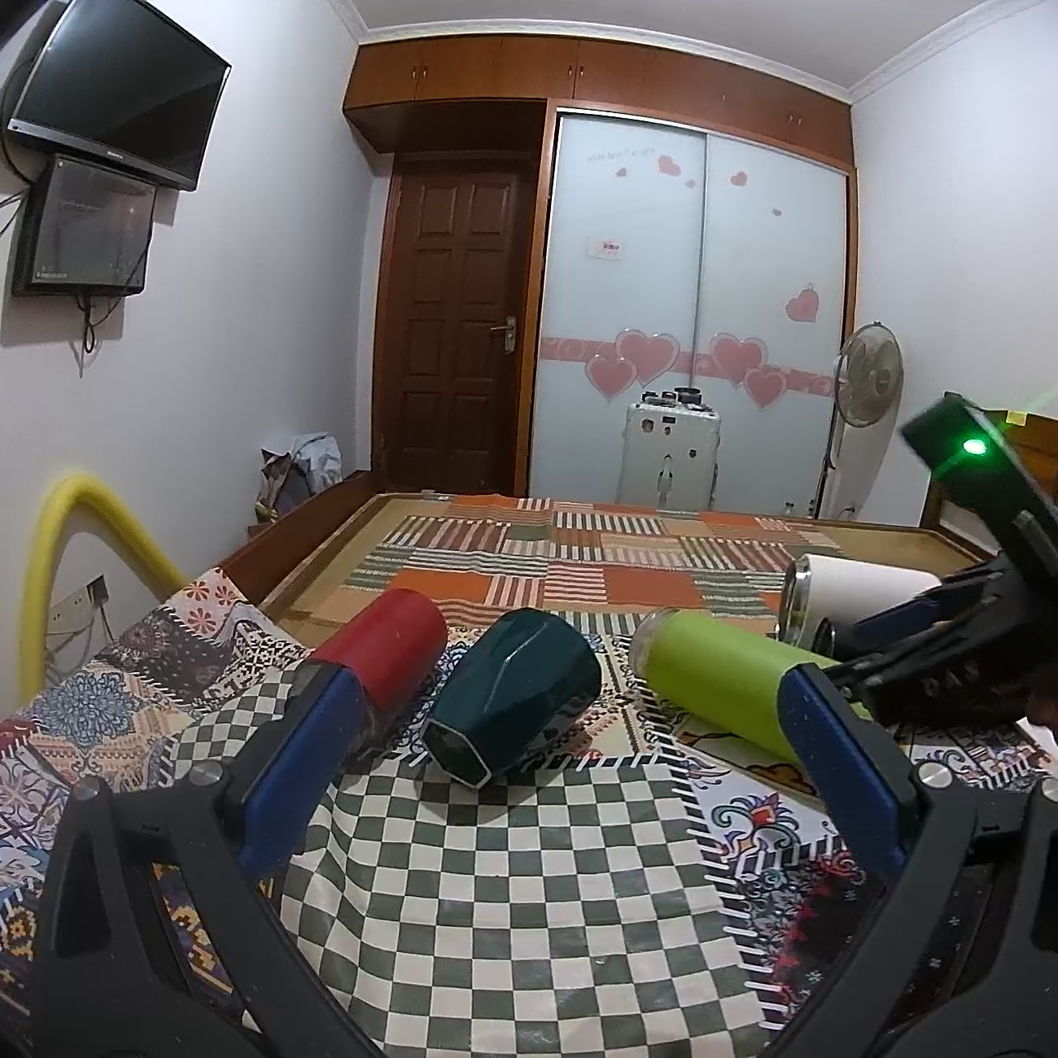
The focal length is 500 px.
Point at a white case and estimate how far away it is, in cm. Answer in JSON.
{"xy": [667, 468], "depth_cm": 187.8}
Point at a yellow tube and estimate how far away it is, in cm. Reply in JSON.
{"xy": [156, 567], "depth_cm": 99.4}
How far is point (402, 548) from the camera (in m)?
1.021
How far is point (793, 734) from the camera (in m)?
0.100
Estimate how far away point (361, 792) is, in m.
0.213
